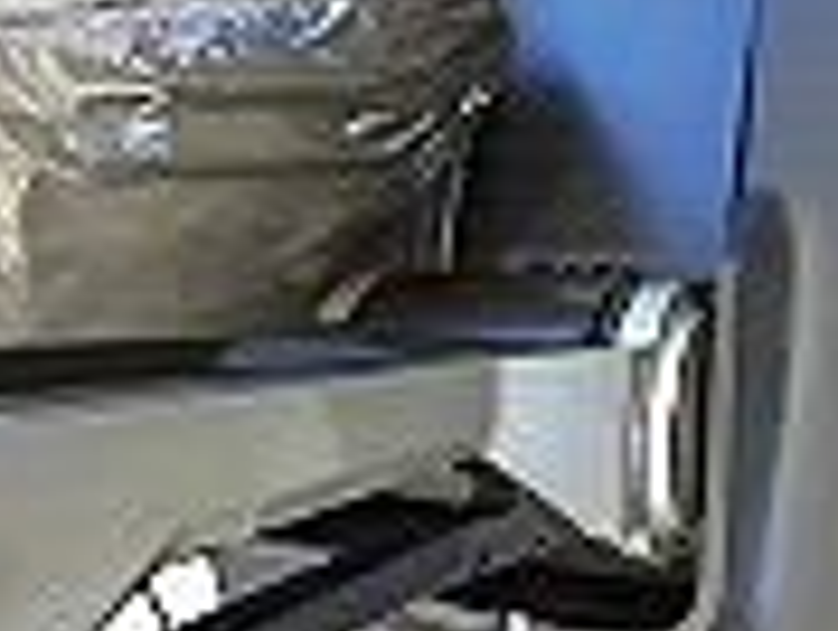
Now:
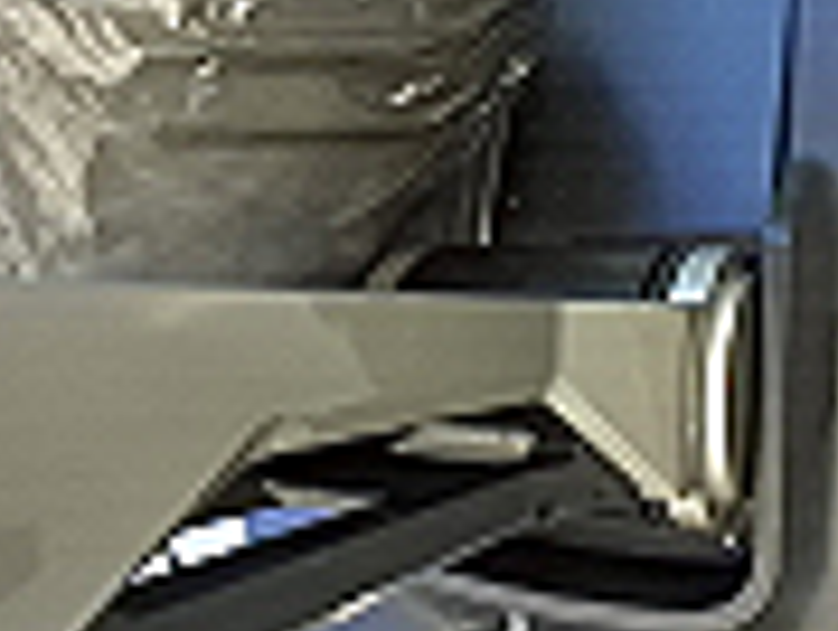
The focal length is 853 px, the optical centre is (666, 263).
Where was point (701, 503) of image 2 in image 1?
[645, 539]
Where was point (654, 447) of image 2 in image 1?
[597, 492]
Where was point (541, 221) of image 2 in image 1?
[503, 240]
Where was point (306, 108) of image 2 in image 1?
[255, 149]
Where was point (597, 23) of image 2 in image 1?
[560, 44]
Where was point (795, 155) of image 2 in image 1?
[749, 187]
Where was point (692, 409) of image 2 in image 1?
[635, 451]
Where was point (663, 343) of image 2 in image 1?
[606, 390]
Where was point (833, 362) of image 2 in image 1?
[781, 395]
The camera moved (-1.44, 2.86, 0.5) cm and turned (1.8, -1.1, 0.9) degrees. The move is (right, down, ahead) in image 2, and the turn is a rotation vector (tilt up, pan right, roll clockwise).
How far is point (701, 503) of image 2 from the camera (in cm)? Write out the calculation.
Match in image 1: (645, 539)
Lens distortion: small
Corrected for the turn = (645, 539) rotated by (-1.8, 1.1, -0.9) degrees = (666, 569)
Shift in y = 569 - 503 = 66 px
Pixels from centre = 569 - 263 = 306 px
Depth = (focal length · move down - pixels from centre · move ahead) / shift = (853 · 2.86 - 306 · 0.5) / 66 = (2439.58 - 153) / 66 = 2286.58 / 66 = 34.6 cm
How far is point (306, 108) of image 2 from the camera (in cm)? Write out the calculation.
Match in image 1: (255, 149)
Lens distortion: small
Corrected for the turn = (255, 149) rotated by (-1.8, 1.1, -0.9) degrees = (275, 183)
Shift in y = 183 - 108 = 75 px
Pixels from centre = 183 - 263 = -80 px
Depth = (focal length · move down - pixels from centre · move ahead) / shift = (853 · 2.86 - (-80) · 0.5) / 75 = (2439.58 - (-40)) / 75 = 2479.58 / 75 = 33.1 cm
